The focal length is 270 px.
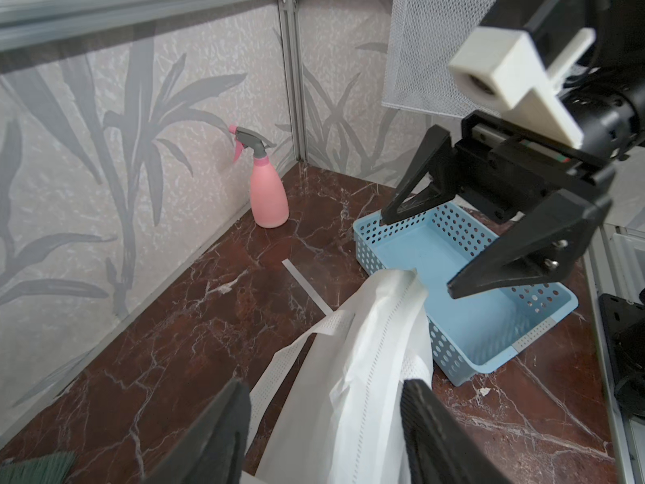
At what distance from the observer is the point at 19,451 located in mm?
359

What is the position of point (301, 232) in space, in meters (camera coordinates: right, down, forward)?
(-0.048, -0.020, 0.617)

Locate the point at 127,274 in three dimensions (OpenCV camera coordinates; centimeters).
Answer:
(-35.2, 5.4, 49.2)

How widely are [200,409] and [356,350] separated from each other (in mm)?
314

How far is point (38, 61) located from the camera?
323mm

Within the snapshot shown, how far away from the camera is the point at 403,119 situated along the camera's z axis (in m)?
0.683

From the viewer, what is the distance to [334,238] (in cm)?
60.4

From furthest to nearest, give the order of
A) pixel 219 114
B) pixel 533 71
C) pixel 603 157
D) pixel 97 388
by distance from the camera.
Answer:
pixel 219 114 > pixel 97 388 > pixel 603 157 > pixel 533 71

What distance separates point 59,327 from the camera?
0.418 metres

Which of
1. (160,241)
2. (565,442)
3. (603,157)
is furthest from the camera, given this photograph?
(160,241)

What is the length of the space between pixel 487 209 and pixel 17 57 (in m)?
0.518

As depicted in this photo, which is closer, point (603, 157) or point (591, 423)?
point (603, 157)

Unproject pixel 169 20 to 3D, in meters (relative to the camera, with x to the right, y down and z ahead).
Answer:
(-0.246, -0.334, 0.435)

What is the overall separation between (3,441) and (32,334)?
0.131m

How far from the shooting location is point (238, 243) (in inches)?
23.66

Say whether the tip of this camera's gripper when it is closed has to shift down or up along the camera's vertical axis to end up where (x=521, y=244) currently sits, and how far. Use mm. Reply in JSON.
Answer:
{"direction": "up", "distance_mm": 49}

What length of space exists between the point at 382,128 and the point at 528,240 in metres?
0.636

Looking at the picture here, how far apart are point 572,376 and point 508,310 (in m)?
0.113

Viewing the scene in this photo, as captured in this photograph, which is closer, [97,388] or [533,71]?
[533,71]

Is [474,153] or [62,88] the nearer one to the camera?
[474,153]

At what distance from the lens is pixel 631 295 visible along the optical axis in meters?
0.478

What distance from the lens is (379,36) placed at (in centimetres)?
59.6

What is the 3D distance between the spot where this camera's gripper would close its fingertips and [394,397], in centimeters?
11.4

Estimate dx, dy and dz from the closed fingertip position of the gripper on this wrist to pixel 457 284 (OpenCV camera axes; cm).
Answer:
(8.3, -2.5, 7.3)

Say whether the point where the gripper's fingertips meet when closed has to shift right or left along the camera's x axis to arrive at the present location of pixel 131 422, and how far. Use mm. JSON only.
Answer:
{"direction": "left", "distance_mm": 265}

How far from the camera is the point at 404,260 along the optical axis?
0.549 metres

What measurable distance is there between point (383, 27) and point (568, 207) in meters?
0.608
